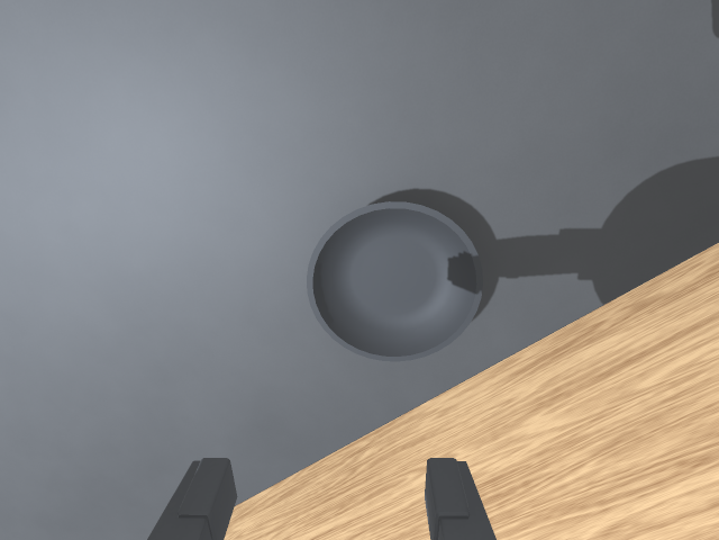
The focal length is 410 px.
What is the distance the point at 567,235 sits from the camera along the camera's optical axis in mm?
195

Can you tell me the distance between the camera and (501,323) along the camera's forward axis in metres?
0.21

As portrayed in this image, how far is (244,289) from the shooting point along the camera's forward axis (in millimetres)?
217

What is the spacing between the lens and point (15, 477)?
0.28 meters

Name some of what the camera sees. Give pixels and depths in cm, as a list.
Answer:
- bowl (394, 281): 20.5 cm

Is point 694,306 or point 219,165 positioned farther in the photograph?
point 694,306

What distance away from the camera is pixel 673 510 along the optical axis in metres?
0.32

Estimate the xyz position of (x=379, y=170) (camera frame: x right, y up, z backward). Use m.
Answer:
(0.009, 0.046, -0.188)

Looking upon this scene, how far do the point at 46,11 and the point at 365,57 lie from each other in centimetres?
13.6

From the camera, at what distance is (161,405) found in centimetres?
25.2

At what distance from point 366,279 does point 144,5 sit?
0.15m

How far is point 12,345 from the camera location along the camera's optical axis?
0.790ft

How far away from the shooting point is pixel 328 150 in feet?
0.61

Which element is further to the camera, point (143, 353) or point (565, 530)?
point (565, 530)

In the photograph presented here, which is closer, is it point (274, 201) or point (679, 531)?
point (274, 201)

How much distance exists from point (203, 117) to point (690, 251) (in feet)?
0.78

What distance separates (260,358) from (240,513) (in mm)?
609

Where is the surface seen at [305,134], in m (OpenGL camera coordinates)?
(-0.025, 0.062, -0.184)
